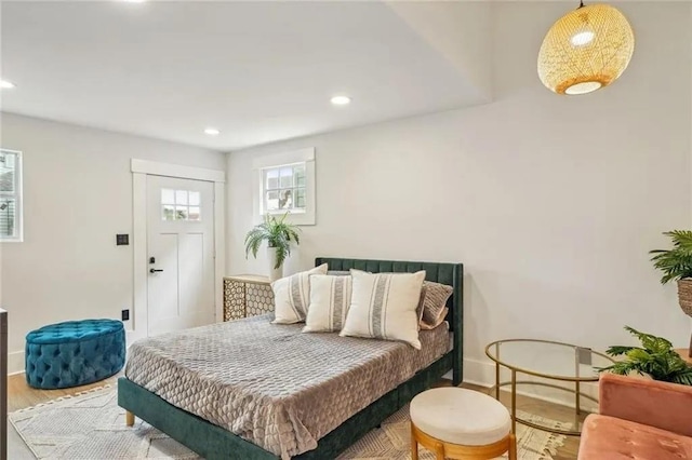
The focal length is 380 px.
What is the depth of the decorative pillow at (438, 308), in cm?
281.8
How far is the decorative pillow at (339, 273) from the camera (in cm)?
337.4
